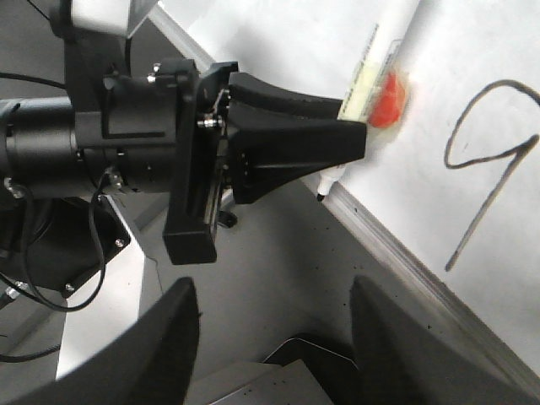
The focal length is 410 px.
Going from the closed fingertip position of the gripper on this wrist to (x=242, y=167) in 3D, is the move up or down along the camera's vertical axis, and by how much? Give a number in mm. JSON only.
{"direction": "up", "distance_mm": 45}

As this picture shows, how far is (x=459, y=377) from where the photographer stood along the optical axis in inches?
2.64

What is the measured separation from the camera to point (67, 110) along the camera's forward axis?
0.672ft

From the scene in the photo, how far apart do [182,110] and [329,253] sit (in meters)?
1.040

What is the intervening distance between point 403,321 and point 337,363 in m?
1.029

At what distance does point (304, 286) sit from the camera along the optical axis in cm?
120.8

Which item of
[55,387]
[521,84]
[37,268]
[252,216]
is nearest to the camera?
[55,387]

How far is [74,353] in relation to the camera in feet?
1.524

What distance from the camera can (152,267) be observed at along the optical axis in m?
0.462

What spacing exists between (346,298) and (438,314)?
0.937 metres

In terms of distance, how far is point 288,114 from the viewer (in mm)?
219

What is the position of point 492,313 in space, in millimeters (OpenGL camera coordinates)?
(107, -59, -204)

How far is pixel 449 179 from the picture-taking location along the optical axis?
0.206 metres

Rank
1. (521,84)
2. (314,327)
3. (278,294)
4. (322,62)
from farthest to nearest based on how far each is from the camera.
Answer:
(278,294), (314,327), (322,62), (521,84)

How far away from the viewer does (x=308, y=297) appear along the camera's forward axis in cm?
119.0

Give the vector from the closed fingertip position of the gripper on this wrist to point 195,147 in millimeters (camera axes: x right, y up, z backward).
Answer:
(-36, 53, -68)

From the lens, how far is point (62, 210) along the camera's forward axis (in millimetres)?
393

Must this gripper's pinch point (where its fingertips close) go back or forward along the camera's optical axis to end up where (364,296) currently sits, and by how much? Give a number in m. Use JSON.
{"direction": "back", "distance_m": 0.019}

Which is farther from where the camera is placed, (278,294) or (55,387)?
(278,294)

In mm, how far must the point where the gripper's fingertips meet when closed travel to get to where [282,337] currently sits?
1146

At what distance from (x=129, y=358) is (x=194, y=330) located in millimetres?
31

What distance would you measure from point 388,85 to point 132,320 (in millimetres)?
371

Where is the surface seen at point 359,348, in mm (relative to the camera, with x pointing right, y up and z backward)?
(21, -37, -99)

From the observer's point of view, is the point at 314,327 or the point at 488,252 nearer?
the point at 488,252

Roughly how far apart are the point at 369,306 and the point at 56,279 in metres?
0.420

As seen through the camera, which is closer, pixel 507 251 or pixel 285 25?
pixel 507 251

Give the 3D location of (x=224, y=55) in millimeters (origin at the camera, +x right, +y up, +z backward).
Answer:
(-42, 117, -350)
